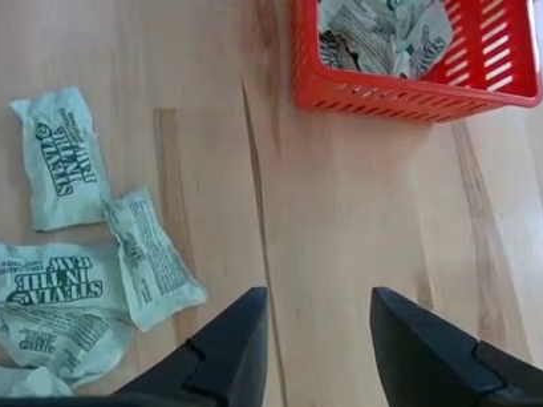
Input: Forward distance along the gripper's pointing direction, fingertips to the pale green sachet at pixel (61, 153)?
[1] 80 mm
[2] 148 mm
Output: 1
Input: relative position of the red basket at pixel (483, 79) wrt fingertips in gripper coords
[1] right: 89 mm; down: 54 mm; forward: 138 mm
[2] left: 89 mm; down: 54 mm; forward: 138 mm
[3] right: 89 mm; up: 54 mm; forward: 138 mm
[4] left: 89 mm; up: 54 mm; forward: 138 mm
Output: 3
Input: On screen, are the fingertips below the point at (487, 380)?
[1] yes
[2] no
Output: 2
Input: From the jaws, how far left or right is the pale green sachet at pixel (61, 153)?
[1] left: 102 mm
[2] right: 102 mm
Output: 1
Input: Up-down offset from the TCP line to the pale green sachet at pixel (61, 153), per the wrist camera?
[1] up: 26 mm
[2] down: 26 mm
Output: 1
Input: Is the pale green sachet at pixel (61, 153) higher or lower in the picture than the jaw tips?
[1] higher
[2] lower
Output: 1
